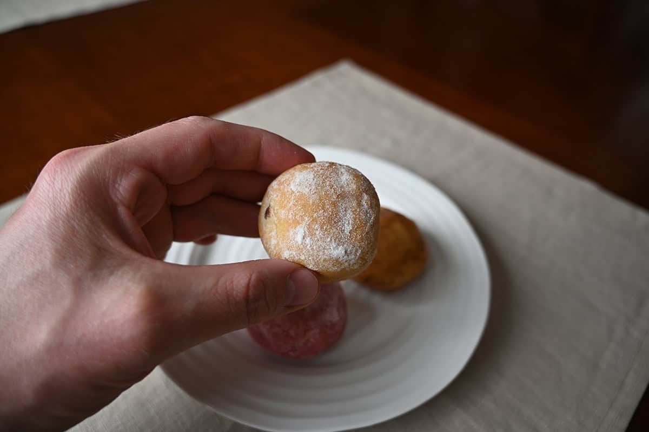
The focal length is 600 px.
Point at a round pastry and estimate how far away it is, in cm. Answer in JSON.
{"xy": [321, 218], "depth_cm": 20.9}
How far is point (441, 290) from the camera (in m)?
0.267
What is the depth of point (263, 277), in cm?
19.0
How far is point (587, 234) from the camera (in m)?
0.313
